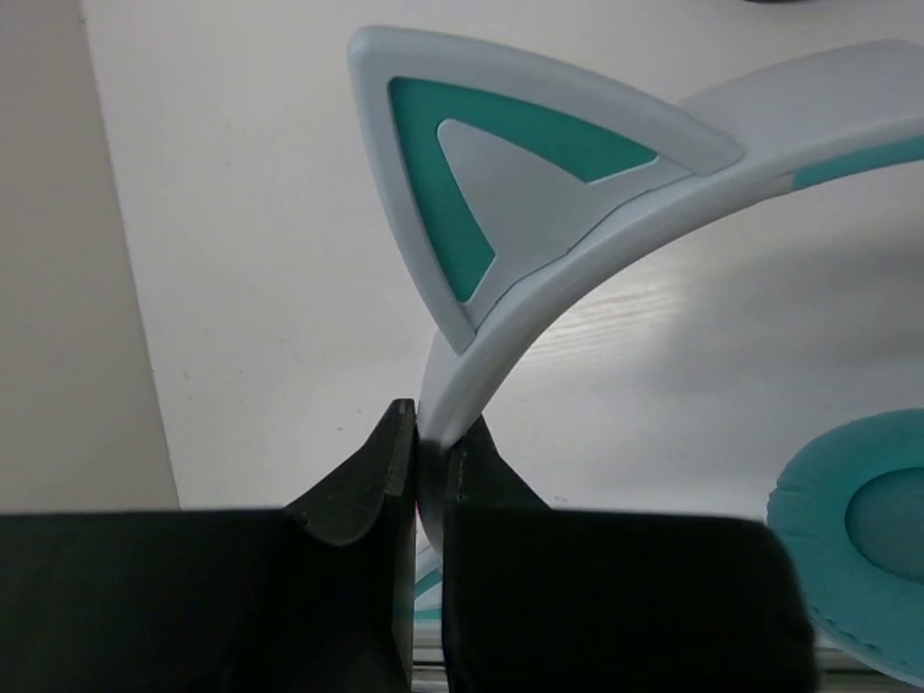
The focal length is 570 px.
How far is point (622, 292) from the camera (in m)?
0.368
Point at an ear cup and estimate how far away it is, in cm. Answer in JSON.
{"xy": [845, 511], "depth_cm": 16.5}
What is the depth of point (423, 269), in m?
0.092
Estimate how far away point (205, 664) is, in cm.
3.0
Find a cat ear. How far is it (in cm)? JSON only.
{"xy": [506, 150], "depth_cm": 8.0}
